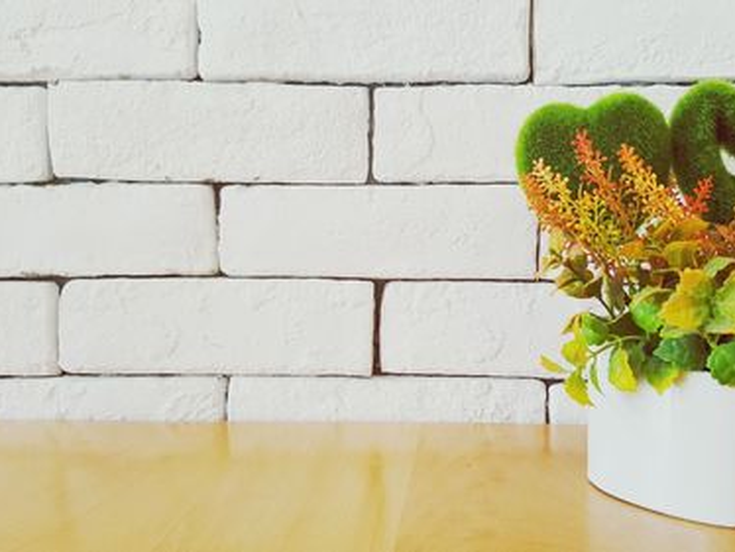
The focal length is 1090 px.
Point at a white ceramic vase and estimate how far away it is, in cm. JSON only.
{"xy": [690, 448], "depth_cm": 56.2}
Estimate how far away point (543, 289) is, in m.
0.74
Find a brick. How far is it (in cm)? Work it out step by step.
Location: (207, 130)
Edge pixels: (50, 126), (364, 134)
Size in pixels = sqrt((364 - 50)^2 + (134 - 126)^2) = 314 px
True size ≈ 21.4 cm
Distance from the camera = focal length * true size / size in pixels = 1090 * 21.4 / 314 = 74.3 cm
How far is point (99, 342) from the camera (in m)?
0.75
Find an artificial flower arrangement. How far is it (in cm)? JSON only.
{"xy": [694, 242], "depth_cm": 54.8}
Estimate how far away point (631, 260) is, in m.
0.58
